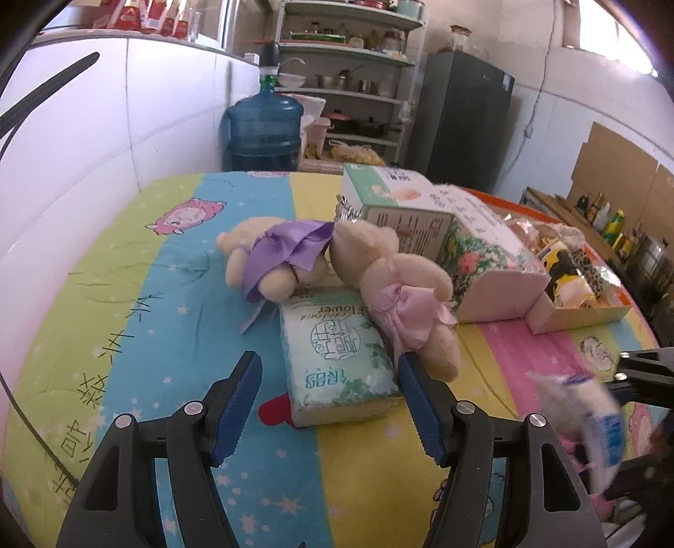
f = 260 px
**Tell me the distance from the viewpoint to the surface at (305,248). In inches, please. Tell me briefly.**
Close to 5.3 inches.

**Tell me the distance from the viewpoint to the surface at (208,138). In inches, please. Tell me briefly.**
Close to 23.3 inches.

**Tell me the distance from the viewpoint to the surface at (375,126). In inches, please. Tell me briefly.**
Close to 66.3 inches.

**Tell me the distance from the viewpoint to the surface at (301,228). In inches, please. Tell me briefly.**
Close to 5.5 inches.

